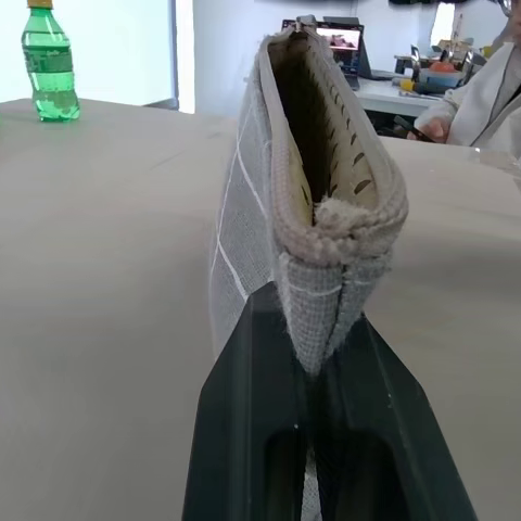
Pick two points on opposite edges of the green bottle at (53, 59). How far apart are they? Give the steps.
Physical span ≈ 5.8 cm
Edge pixels: (26, 64), (70, 57)
Apparent span = √((70 − 26)² + (64 − 57)²) = 45 px
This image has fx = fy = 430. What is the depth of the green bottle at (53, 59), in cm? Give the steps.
Depth = focal length × physical span / apparent span = 430 × 5.8 / 45 = 55.4 cm
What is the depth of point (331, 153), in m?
0.10
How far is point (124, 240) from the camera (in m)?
0.30
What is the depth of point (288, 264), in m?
0.06
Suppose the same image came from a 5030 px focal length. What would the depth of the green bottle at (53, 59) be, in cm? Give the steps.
Depth = focal length × physical span / apparent span = 5030 × 5.8 / 45 = 648.3 cm
